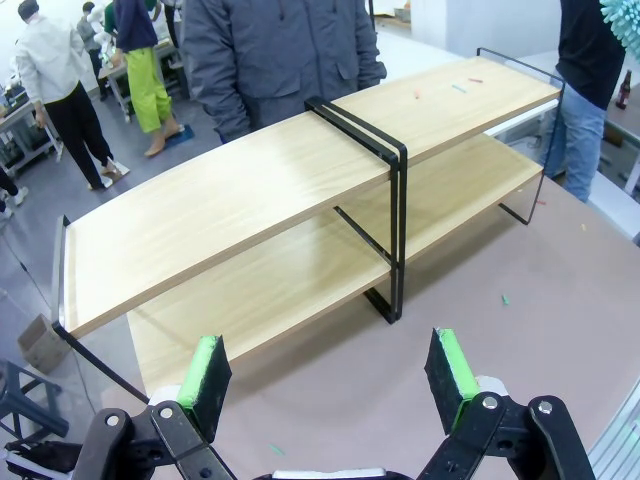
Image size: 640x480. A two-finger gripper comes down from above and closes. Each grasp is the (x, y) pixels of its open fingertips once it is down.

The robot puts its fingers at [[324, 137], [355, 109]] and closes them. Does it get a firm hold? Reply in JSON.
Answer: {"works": true}

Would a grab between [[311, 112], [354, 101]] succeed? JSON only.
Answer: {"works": false, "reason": "off_balance"}

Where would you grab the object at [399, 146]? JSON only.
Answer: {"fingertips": [[335, 140], [363, 116]]}

